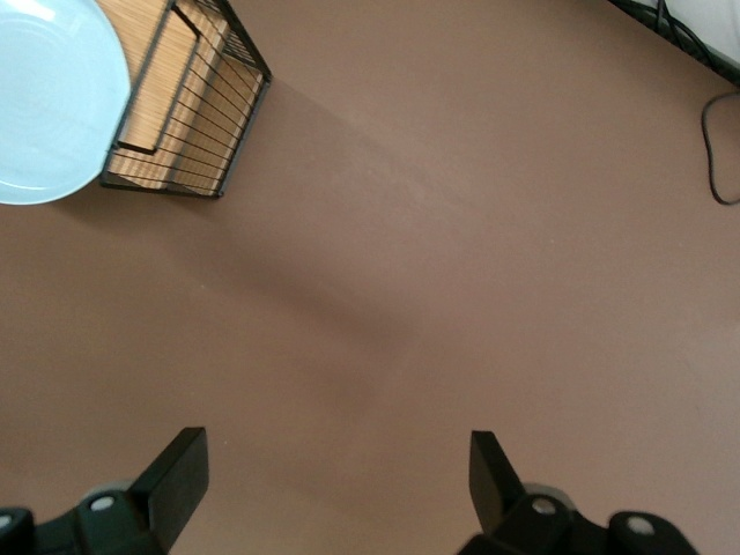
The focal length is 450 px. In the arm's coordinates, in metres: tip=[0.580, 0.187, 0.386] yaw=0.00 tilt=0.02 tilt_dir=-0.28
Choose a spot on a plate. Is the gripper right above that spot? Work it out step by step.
Plate: at (65, 86)
Spot straight below the gripper: (355, 289)
Error right in the image ≈ -0.227 m
Error up in the image ≈ 0.191 m
Image right, in the arm's axes = (cos(yaw), sin(yaw)) = (cos(0.00), sin(0.00)) = (1.000, 0.000)
Image up, in the arm's axes = (-sin(yaw), cos(yaw)) = (0.000, 1.000)
Move = error right × image right + error up × image up = -0.227 × (1.000, 0.000) + 0.191 × (0.000, 1.000) = (-0.227, 0.191) m
New position = tip + move = (0.580, 0.187) + (-0.227, 0.191) = (0.353, 0.378) m
Length of the move = √((-0.227)² + 0.191²) = 0.297 m
Lined up (within 0.02 m)? 0.297 ≥ 0.02, so no
